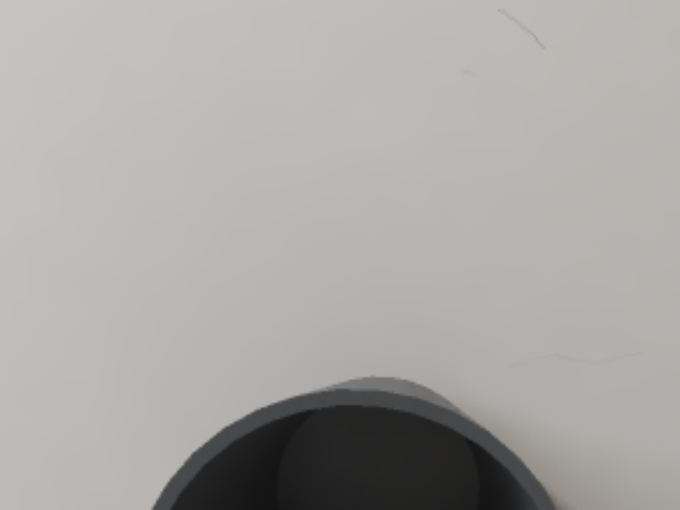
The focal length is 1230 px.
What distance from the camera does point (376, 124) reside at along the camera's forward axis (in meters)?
0.322

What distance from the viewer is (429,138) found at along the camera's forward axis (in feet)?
1.052

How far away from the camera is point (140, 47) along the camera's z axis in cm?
32.5

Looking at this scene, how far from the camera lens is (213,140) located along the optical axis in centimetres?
32.5

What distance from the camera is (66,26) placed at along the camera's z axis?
0.327 m

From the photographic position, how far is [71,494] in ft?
1.092

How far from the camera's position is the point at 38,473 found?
333 millimetres

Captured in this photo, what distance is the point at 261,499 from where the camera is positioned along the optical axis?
1.016ft

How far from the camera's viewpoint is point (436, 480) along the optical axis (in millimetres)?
321
